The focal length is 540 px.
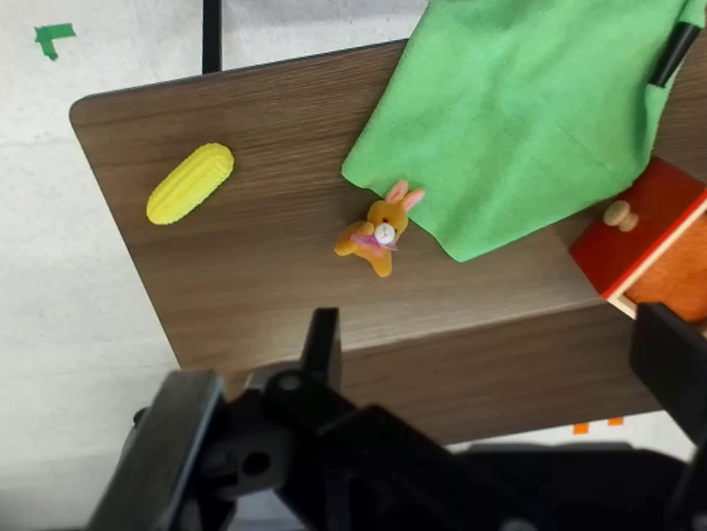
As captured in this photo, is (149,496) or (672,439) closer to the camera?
(149,496)

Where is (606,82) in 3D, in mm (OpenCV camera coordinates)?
(197, -143, 407)

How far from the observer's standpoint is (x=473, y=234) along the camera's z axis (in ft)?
1.562

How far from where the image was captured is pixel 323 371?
0.125 meters

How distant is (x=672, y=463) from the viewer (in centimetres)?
8.8

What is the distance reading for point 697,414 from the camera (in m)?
0.124

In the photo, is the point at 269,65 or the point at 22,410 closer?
the point at 269,65

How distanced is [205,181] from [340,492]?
39.3cm

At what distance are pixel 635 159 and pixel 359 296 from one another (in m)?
0.274

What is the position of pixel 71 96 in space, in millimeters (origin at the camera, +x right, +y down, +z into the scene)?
(-557, -335, 1126)

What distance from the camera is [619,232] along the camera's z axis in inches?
16.30

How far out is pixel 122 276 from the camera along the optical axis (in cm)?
133.3

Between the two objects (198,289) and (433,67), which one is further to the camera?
(198,289)

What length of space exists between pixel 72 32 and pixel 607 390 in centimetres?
110.7

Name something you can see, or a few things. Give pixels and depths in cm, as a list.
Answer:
- green cloth [516, 119]: 43.0 cm

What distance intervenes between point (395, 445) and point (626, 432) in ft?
5.431

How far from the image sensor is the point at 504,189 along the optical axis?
0.454m

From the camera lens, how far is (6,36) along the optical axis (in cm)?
107.7
